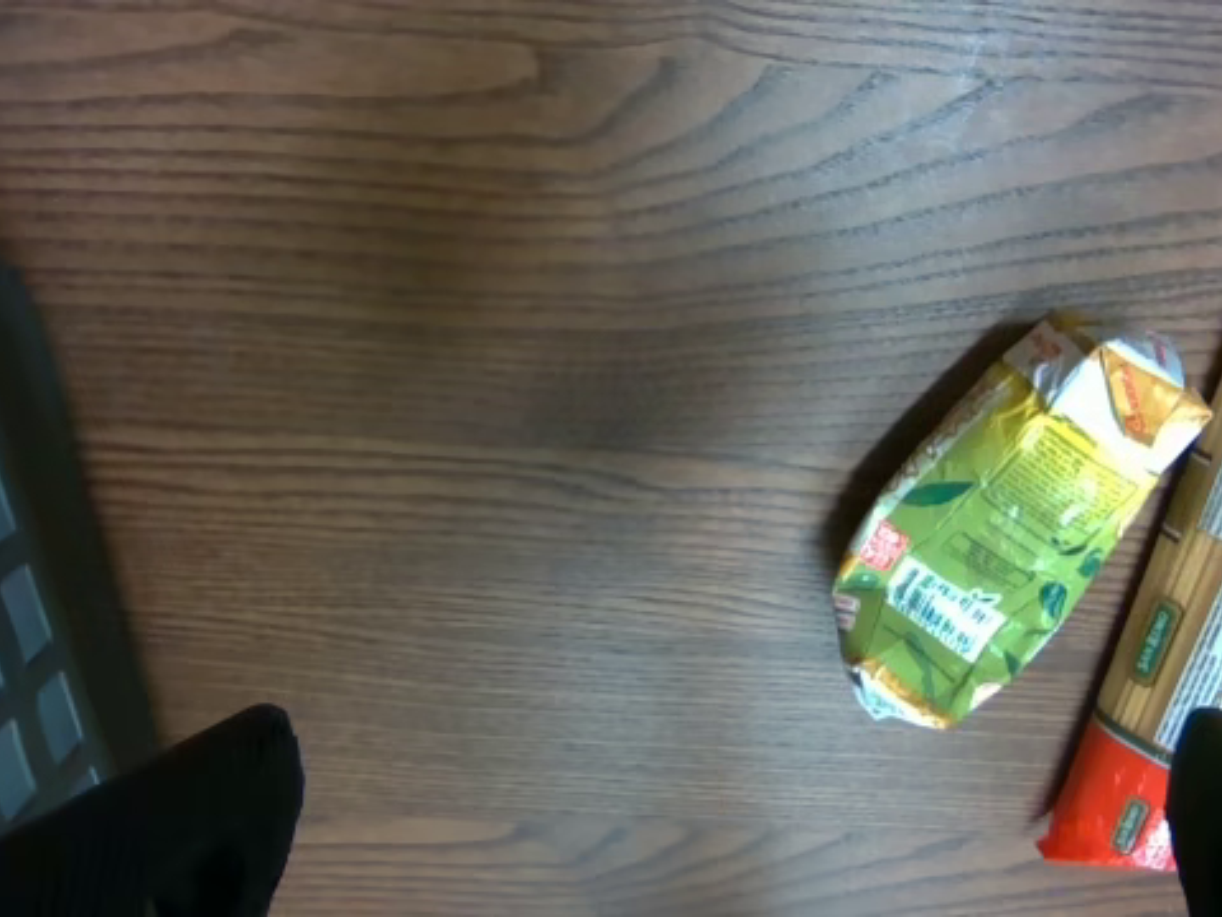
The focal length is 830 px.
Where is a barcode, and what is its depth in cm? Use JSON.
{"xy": [958, 615], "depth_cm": 26.3}
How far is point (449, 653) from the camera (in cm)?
31.1
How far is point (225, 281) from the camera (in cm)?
26.1
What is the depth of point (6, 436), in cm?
23.9
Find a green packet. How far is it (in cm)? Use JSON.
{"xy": [1004, 510], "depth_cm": 24.2}
